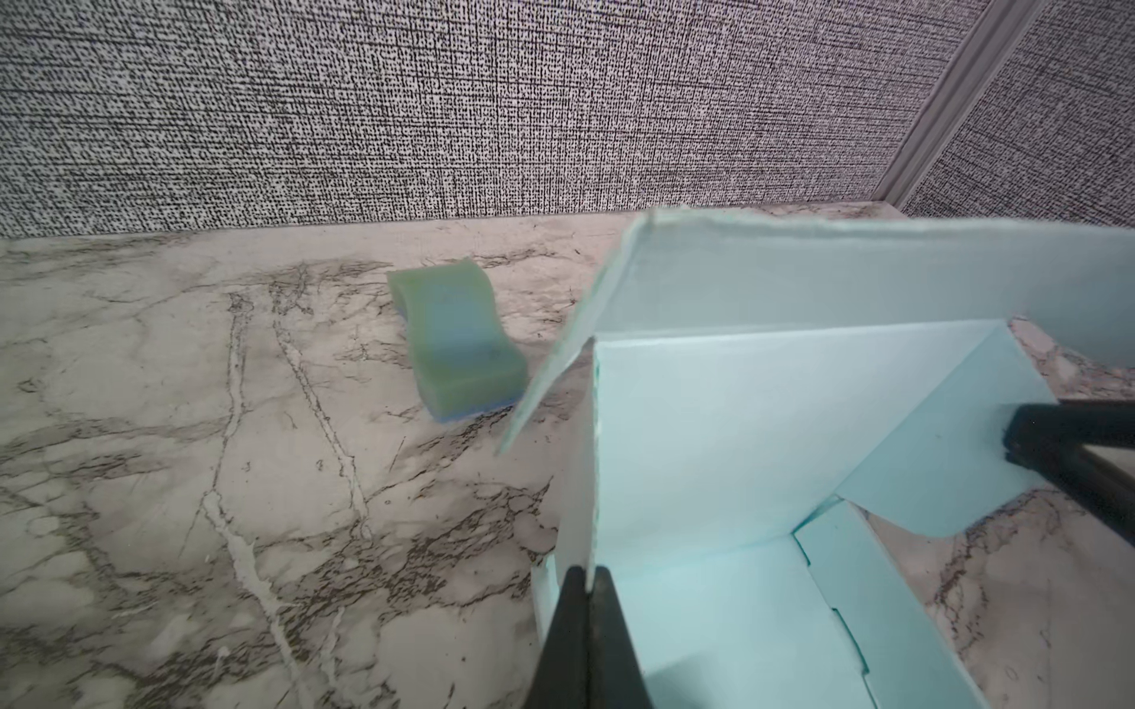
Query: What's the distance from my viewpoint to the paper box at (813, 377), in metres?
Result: 0.124 metres
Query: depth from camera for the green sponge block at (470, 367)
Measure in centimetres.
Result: 22.8 centimetres
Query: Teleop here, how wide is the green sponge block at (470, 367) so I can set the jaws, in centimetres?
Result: 5.6 centimetres
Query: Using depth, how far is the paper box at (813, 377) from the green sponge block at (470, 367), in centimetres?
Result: 17.2 centimetres
